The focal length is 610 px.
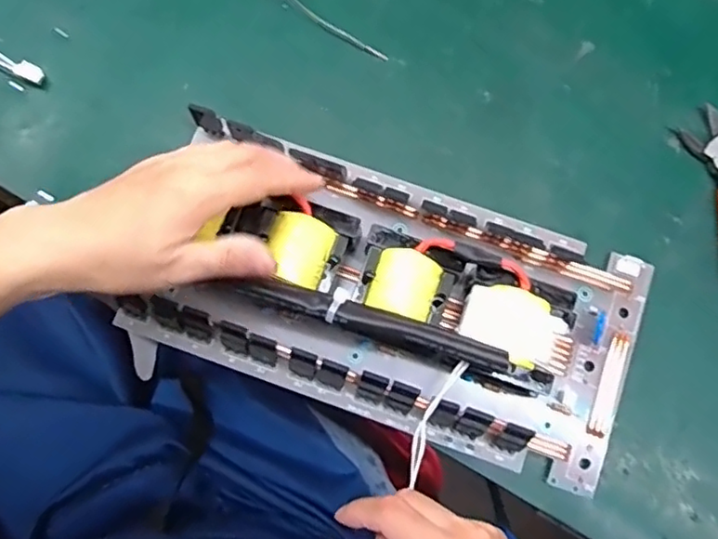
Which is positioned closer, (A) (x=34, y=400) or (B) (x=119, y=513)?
(B) (x=119, y=513)

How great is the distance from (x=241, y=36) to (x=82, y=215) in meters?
0.179

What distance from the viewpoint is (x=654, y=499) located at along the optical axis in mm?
344

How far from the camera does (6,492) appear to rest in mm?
515

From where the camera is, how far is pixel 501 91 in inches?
15.42

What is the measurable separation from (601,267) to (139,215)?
26.2 centimetres

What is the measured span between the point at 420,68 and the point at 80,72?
8.59 inches

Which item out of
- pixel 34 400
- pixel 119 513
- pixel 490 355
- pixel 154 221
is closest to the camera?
pixel 154 221

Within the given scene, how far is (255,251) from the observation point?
0.925ft

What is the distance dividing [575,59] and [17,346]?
1.715 feet

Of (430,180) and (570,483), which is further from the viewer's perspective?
(430,180)

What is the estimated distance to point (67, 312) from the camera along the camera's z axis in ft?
1.886

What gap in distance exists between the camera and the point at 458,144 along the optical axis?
38.7 cm

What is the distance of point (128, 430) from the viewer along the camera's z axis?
483mm

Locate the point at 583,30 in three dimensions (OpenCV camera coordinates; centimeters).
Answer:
(14.5, -15.4, 39.7)

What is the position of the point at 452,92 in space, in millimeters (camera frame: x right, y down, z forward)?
(60, -113, 393)

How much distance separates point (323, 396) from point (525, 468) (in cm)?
12.1

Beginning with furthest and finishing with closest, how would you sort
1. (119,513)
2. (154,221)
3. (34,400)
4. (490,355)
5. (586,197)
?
(34,400) → (119,513) → (586,197) → (490,355) → (154,221)

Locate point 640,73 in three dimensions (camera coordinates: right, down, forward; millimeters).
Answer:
(179, -125, 393)

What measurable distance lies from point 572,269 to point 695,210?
0.085m

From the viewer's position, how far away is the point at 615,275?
14.30 inches

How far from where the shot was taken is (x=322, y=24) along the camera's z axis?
1.317ft

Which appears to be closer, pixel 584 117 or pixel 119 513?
pixel 584 117
